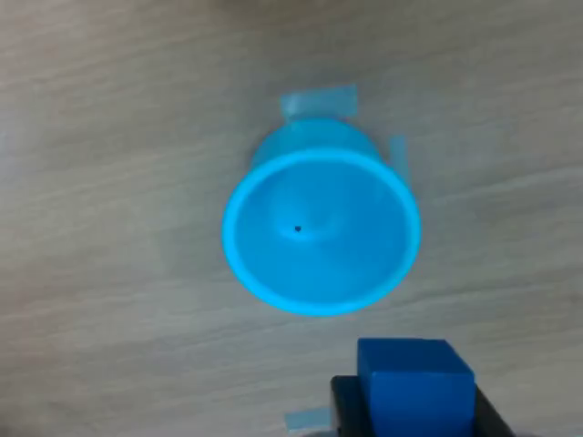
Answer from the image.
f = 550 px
Prompt: the empty light blue cup how wide
(Unit: cm) Answer in a sentence.
Response: I'd estimate 9.7 cm.

Prompt: Give me the depth of the empty light blue cup. (Unit: cm) Tell me briefly.
Response: 35.3 cm or so.

Prompt: From the camera, how far is the dark blue cube? (Unit: cm) Answer in a sentence.
Response: I'd say 13.3 cm.

